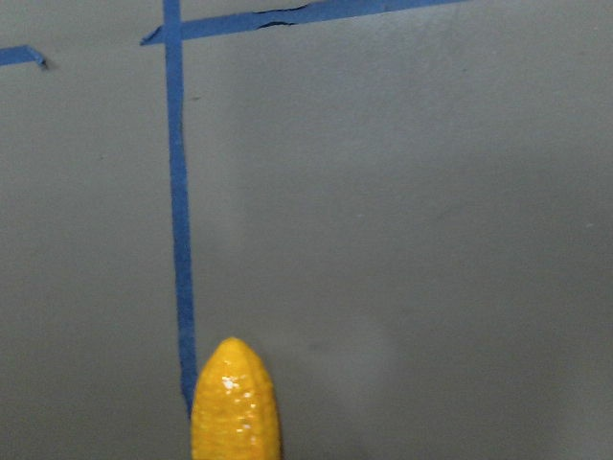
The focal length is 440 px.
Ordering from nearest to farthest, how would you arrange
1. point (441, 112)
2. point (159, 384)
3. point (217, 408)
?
point (217, 408) → point (441, 112) → point (159, 384)

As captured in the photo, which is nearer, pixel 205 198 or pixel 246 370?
pixel 246 370

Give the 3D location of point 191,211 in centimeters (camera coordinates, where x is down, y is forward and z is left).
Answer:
(-0.9, 23.9, 6.3)

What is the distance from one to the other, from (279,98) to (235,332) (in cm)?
12.5

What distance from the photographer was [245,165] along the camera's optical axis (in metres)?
0.234

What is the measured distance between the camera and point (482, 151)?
0.215 metres

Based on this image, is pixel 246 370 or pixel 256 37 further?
pixel 256 37

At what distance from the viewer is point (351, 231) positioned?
0.738 ft

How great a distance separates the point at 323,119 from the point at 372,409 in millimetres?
149

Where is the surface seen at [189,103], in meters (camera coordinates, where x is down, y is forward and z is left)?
(-0.067, 0.239, 0.064)

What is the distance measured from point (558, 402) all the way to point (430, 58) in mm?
177

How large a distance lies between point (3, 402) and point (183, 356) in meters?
0.116

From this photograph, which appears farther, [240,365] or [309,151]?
[309,151]

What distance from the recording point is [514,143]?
8.39 inches

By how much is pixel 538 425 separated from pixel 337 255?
12.6 cm

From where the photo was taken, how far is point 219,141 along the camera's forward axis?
0.236 m

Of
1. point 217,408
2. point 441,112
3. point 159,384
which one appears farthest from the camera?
point 159,384

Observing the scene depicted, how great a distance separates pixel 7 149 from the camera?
0.842 ft

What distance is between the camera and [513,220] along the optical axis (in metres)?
0.213

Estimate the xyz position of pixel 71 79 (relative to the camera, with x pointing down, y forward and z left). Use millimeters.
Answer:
(-85, 250, 134)

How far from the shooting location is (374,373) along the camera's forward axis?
0.223m

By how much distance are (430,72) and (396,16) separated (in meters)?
0.033

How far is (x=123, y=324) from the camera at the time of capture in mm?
244
